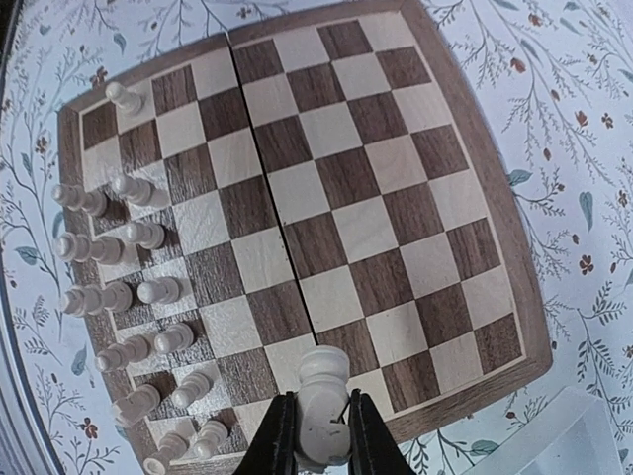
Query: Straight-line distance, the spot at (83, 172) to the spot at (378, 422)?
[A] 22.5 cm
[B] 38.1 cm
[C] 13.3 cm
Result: [A] 22.5 cm
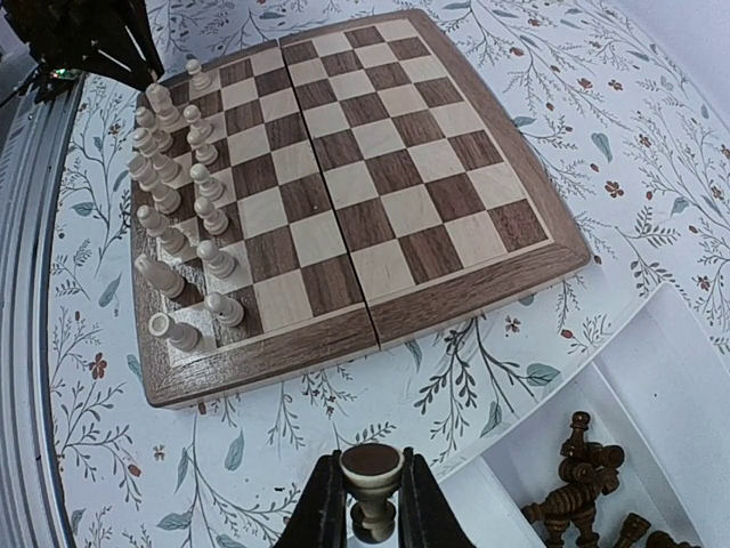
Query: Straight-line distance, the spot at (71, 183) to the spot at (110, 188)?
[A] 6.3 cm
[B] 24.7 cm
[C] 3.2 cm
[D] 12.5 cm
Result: [A] 6.3 cm
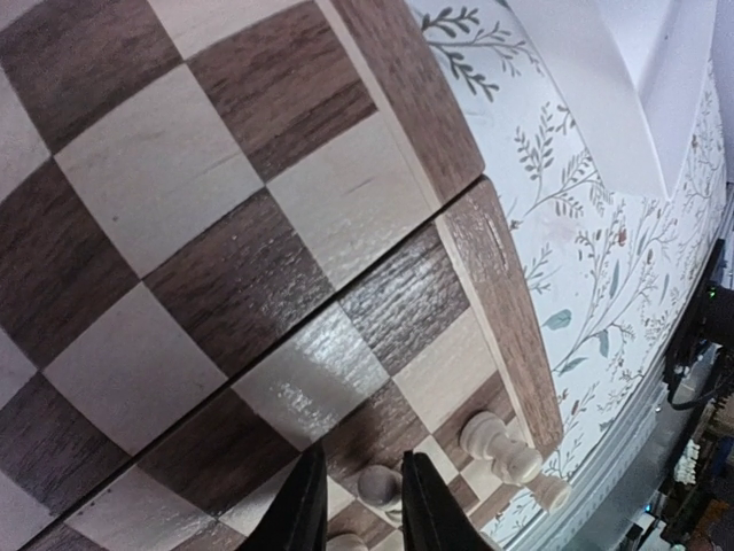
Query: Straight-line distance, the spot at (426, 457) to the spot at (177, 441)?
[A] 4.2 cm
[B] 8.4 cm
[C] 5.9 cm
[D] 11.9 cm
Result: [C] 5.9 cm
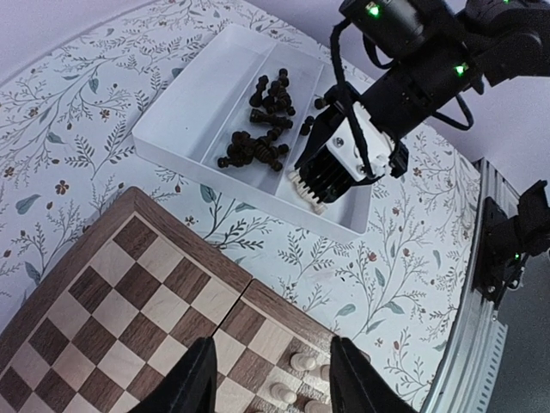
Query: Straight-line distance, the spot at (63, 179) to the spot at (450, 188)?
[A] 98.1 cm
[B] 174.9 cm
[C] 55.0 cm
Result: [C] 55.0 cm
